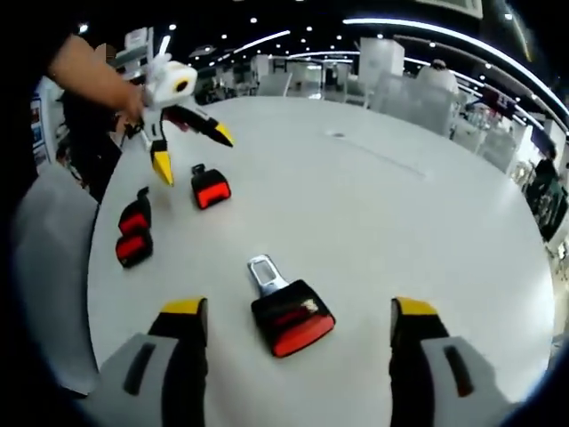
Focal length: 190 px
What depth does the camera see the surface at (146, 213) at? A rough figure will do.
21 centimetres, roughly.
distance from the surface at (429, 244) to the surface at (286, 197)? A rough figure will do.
Somewhere around 20 centimetres.
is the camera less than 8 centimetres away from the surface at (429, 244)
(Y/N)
N
